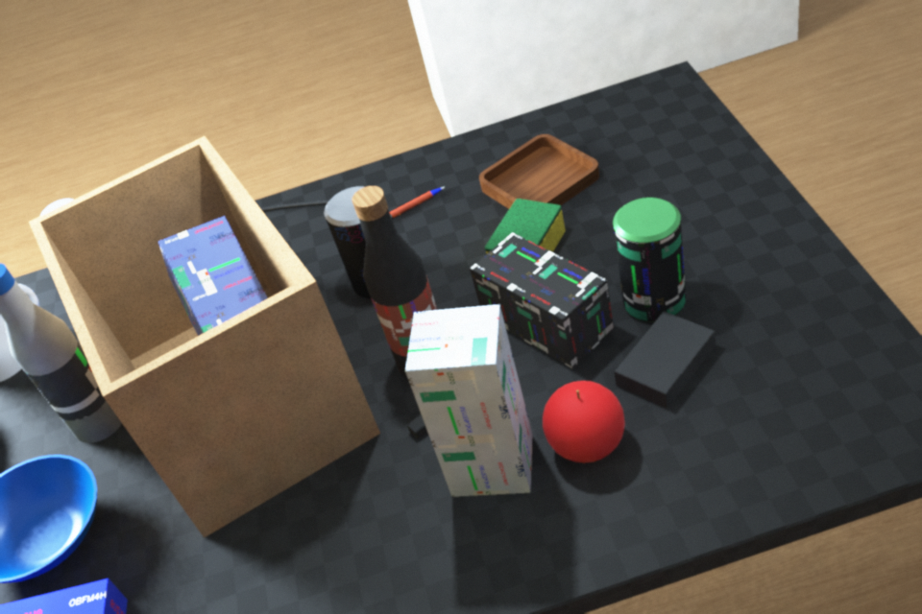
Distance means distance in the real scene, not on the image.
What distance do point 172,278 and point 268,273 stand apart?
0.377 feet

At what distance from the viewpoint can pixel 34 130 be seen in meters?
2.984

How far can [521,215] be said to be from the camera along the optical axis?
1160mm

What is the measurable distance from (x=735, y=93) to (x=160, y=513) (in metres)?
1.849

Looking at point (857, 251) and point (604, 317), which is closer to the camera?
point (604, 317)

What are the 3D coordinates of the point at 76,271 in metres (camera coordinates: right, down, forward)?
(-0.414, -0.039, 1.079)

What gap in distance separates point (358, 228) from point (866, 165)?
1.456 m

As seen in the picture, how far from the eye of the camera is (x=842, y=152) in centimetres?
219.1

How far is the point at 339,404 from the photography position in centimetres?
97.5

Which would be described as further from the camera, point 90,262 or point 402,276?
point 90,262

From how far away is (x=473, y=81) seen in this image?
2360mm

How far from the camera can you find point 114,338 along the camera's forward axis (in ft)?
3.715

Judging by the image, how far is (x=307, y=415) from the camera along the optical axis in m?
0.961

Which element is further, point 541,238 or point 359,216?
point 541,238

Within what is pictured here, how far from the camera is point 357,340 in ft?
3.707

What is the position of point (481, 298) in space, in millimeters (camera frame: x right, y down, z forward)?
(22, -9, 1089)

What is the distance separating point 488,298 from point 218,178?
1.039 ft
